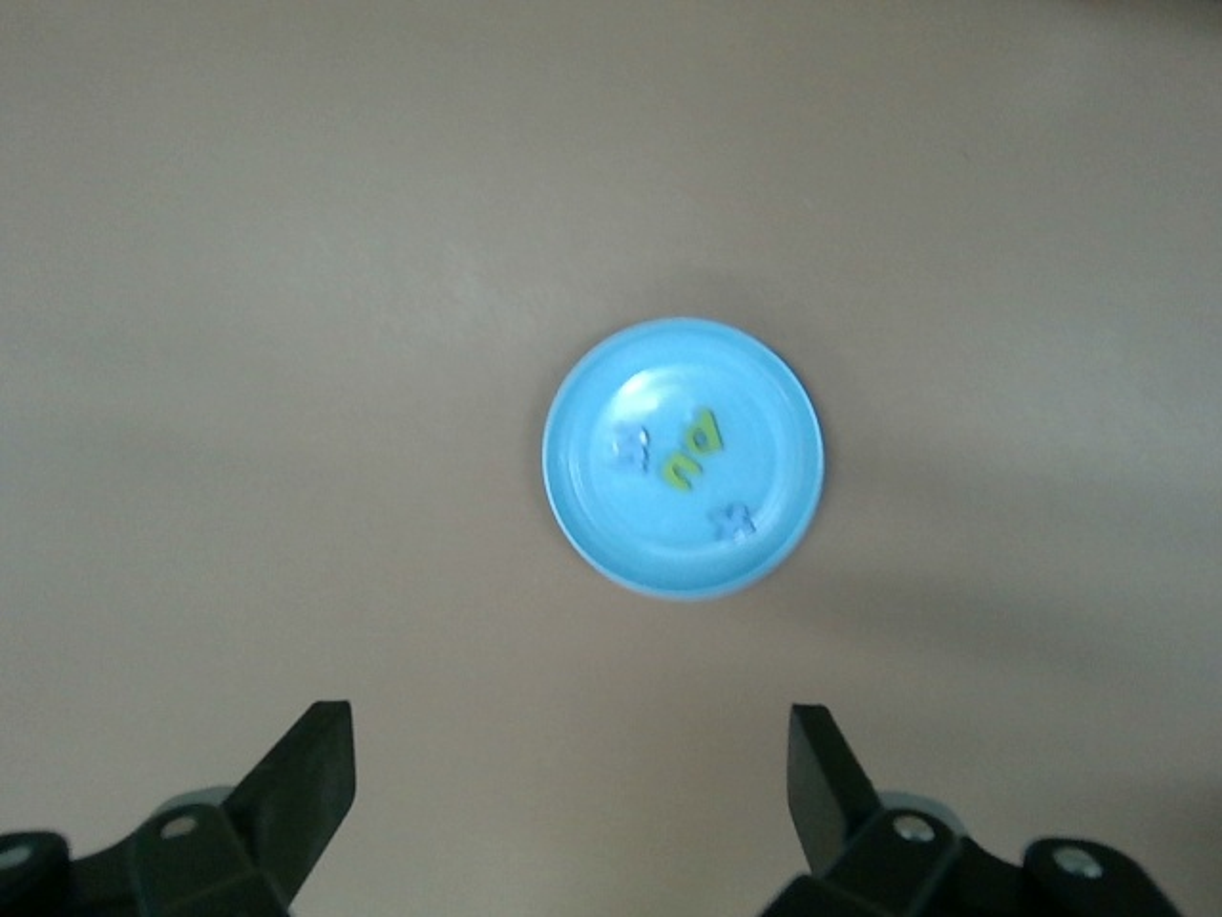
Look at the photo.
Query: Judging by the image, how wide do you think the blue plate is?
Result: The estimated width of the blue plate is 20.0 centimeters.
Query: depth from camera for the blue plate
Result: In camera coordinates, the blue plate has a depth of 54.5 centimeters.
